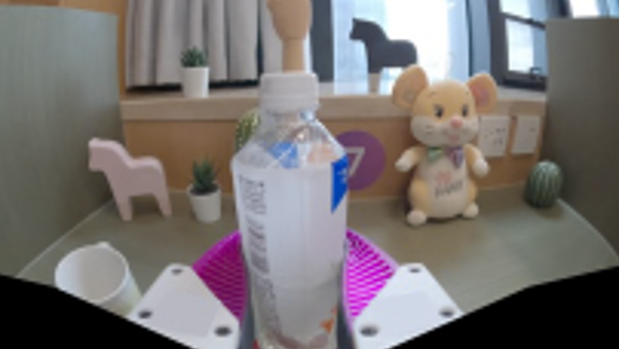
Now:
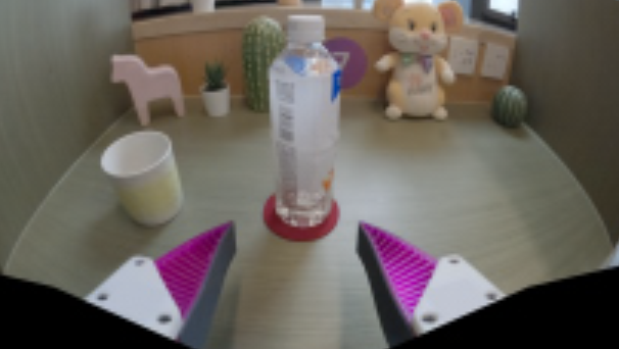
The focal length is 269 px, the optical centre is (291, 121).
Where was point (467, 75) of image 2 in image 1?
[498, 157]
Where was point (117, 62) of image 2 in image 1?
[96, 148]
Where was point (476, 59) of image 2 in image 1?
[507, 137]
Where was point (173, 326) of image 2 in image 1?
on the gripper
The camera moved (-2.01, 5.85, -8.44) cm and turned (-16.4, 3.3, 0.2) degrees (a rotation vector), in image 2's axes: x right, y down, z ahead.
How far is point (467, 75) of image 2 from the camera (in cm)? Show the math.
Match in image 1: (498, 157)
Lens distortion: too large to triangulate
Depth by eye: about 55.5 cm
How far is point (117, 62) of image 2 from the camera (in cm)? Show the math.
Match in image 1: (96, 148)
Lens distortion: too large to triangulate
Depth by eye: about 42.3 cm
